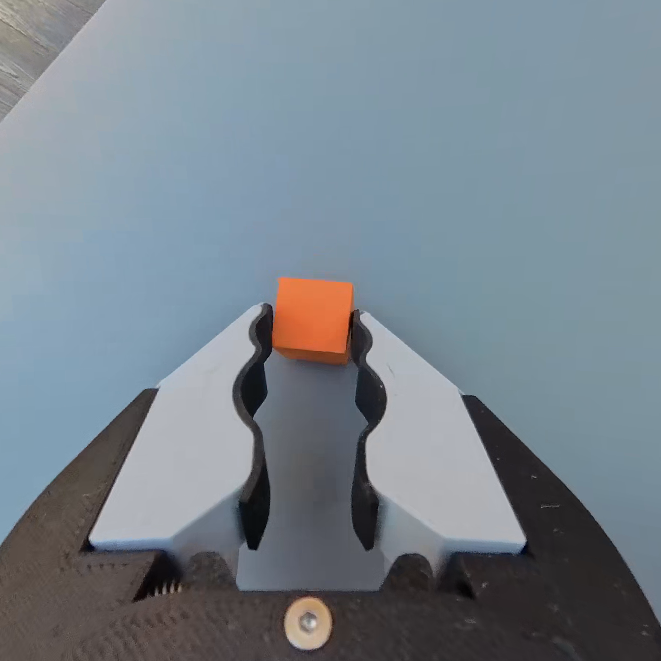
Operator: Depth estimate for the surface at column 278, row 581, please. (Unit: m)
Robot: 0.143 m
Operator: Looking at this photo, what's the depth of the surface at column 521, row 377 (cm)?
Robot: 15.8 cm
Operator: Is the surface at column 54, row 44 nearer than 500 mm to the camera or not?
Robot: Nope
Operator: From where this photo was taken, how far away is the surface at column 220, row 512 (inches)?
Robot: 2.6 in
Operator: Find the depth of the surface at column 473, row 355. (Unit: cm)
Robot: 16.1 cm
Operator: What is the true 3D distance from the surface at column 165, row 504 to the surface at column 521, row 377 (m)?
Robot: 0.139 m
